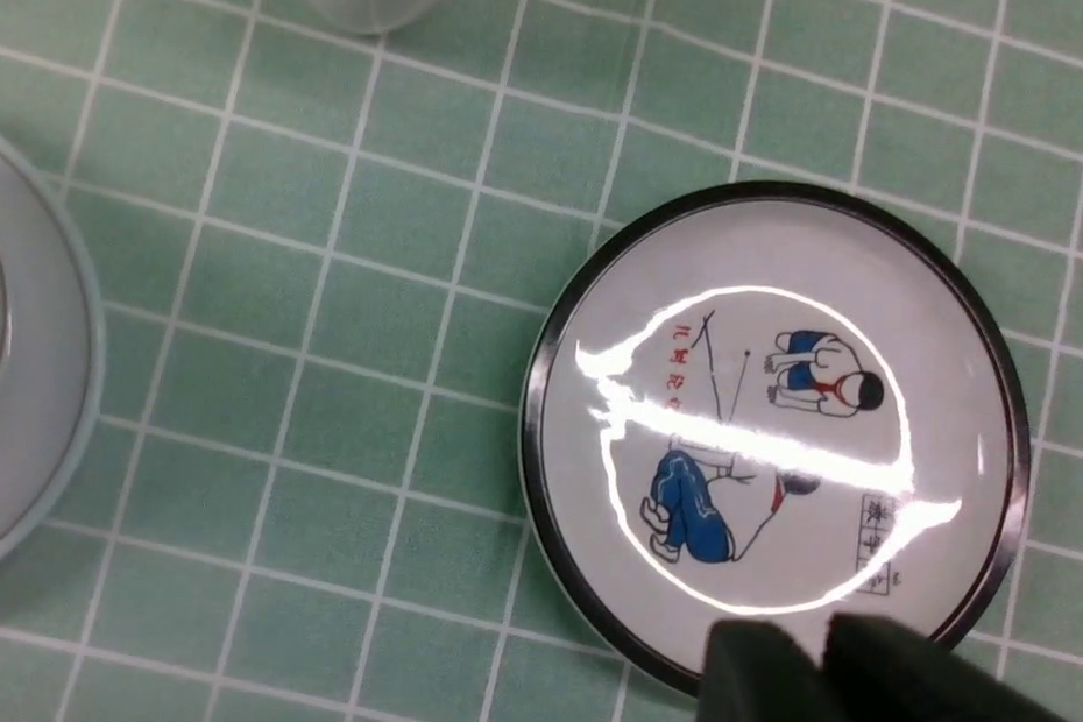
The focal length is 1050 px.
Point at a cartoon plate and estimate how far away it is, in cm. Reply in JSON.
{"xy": [818, 277], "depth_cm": 40.1}
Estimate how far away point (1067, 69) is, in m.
0.43
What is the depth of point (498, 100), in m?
0.40
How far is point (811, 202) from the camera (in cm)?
38.9
